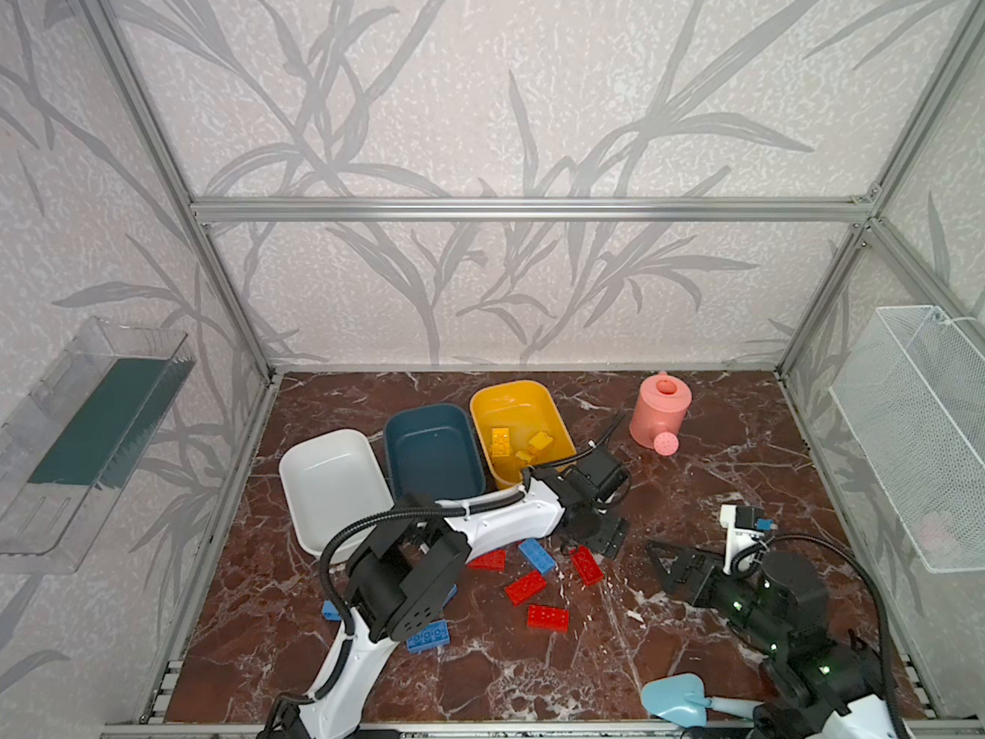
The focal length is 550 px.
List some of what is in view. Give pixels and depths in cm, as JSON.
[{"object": "white wire basket", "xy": [965, 490], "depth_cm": 77.8}, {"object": "red lego brick", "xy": [550, 618], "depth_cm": 85.9}, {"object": "pink toy watering can", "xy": [663, 397], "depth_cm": 102.2}, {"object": "red lego brick", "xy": [533, 583], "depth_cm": 89.6}]
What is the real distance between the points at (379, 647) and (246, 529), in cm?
54.3
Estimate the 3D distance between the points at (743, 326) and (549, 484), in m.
0.743
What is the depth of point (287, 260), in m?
1.062
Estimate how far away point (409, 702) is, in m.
0.801
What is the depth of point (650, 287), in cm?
112.1
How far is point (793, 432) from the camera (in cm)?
113.1
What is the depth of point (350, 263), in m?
1.066
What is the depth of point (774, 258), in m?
1.067
